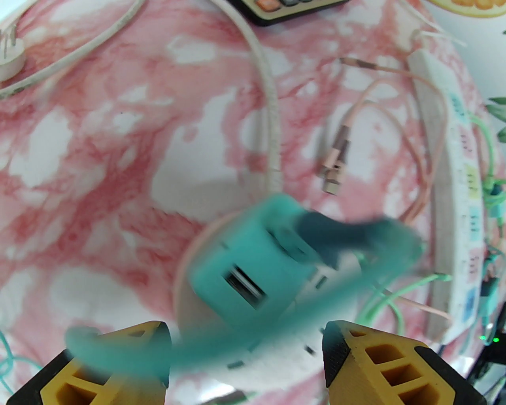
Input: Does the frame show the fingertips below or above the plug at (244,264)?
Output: Below
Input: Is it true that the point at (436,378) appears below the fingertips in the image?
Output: Yes
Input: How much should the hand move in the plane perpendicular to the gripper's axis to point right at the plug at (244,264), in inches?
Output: Right: 0.2 in, then up: 1.4 in
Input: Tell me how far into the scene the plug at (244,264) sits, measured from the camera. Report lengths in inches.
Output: Approximately 2.8 in
